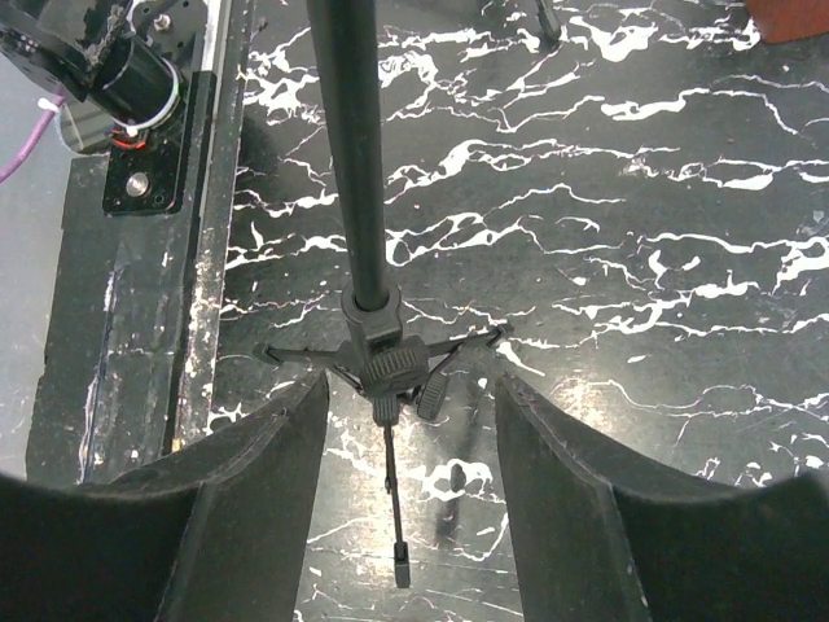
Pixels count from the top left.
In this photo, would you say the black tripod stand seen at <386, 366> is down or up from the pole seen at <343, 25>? down
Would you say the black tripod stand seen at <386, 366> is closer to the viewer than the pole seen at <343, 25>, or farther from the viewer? farther
